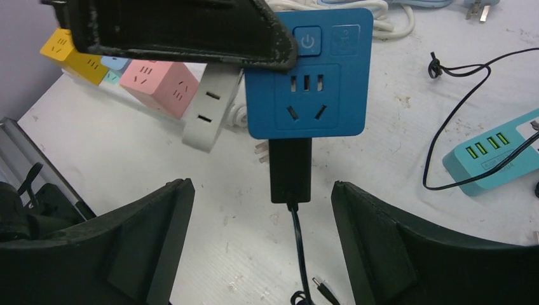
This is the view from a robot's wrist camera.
The teal power strip at (476,155) lies at roughly 26.2 cm from the camera.
The gap from the gripper tips to the blue cube socket at (306,101) is around 5.0 cm.
The arm's lateral step to align the jaws with the teal power strip at (476,155) is 20.4 cm right.
The axial distance from the jaws to the white plug block at (221,76) is 3.0 cm.
In the left-right direction, the white plug block at (221,76) is displaced from the claw by 1.9 cm left.
